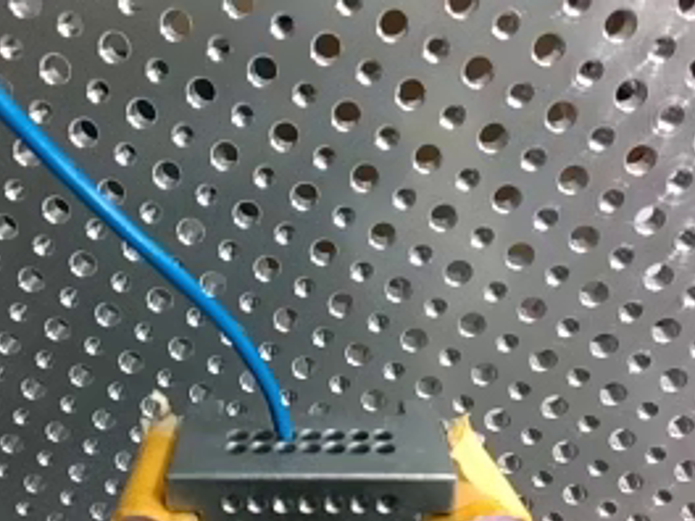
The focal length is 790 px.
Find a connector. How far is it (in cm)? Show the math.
Position in the image: (311, 482)
Edges: (169, 468), (454, 468)
Size in the image = 454 - 169 = 285 px
Real size ~ 4.1 cm
Distance = focal length * real size / size in the image = 790 * 4.1 / 285 = 11.4 cm
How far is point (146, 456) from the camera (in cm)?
12.4
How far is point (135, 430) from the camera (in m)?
0.305
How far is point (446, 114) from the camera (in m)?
0.244
